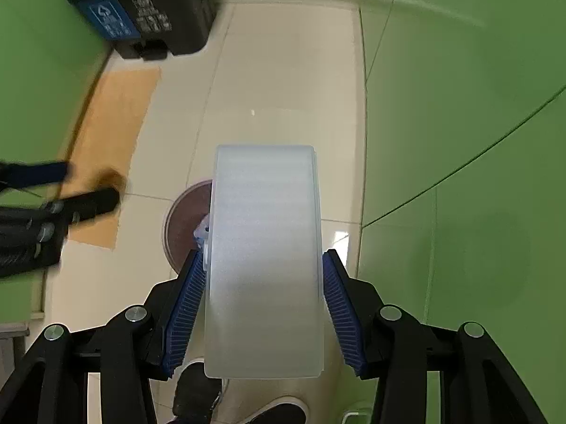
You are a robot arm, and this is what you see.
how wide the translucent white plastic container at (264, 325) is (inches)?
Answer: Roughly 1.9 in.
